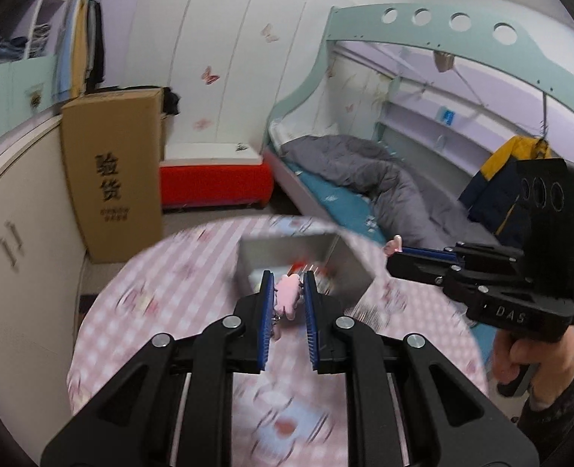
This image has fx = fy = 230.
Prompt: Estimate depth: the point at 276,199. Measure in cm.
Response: 184 cm.

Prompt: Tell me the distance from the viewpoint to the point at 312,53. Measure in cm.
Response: 135 cm.

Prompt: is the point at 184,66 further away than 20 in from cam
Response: Yes.

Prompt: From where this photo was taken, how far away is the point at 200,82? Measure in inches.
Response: 48 in.

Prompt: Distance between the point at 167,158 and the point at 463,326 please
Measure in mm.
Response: 1491 mm.

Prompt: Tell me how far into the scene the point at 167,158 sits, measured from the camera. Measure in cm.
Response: 120 cm.

